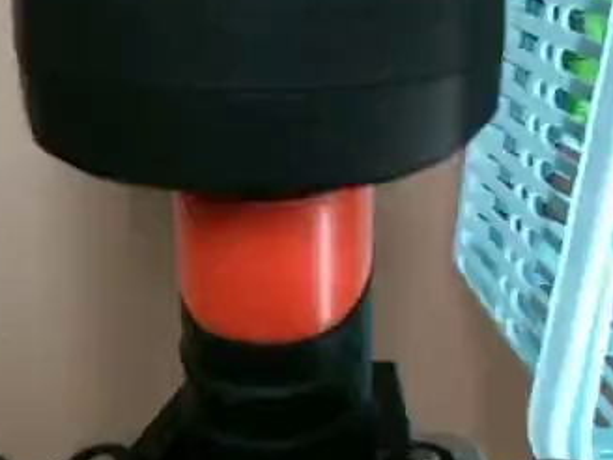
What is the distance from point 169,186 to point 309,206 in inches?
0.87

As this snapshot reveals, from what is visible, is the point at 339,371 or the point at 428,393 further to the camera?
the point at 428,393

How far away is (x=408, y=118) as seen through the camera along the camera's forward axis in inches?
3.29

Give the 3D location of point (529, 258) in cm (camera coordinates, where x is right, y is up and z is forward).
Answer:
(11.6, -1.5, 37.5)

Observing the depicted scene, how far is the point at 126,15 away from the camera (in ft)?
0.253

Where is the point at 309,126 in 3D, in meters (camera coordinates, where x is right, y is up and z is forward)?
(0.000, 0.012, 0.081)

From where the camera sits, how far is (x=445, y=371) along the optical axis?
1.781 feet

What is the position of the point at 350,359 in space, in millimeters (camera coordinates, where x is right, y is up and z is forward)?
(7, -20, 115)

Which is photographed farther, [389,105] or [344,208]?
[344,208]

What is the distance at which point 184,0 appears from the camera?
75mm

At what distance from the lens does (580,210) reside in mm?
292

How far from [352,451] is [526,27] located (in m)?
0.313

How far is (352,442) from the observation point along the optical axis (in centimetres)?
11.8

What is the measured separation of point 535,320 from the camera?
1.219ft

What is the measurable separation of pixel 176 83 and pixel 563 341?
0.275 m

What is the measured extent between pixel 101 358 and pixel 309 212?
39.0cm

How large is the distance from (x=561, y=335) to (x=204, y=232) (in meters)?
0.250

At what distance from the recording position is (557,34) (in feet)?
1.121

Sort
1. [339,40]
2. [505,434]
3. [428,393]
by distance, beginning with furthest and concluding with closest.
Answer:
[505,434]
[428,393]
[339,40]

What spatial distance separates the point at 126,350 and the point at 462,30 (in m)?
0.414

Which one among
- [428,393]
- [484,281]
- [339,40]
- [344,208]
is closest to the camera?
[339,40]

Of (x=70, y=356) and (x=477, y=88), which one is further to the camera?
(x=70, y=356)

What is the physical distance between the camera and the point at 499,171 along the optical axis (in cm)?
41.7
